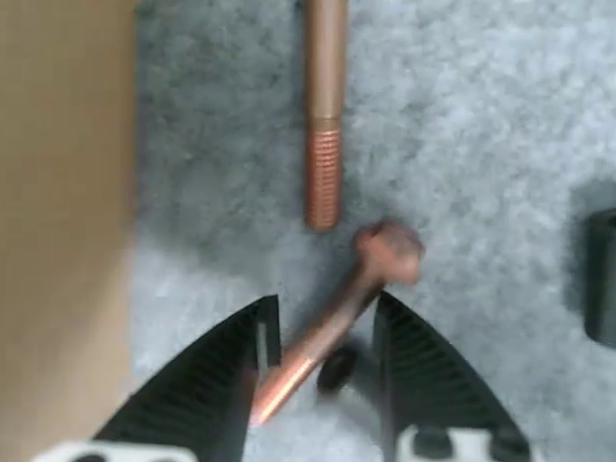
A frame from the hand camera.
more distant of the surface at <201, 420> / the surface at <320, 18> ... surface at <320, 18>
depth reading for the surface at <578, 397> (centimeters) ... 15.6
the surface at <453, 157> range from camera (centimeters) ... 12.5
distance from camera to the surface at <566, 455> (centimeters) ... 16.9
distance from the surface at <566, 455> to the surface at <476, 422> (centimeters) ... 11.9
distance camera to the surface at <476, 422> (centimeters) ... 8.2
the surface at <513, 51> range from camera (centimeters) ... 11.2
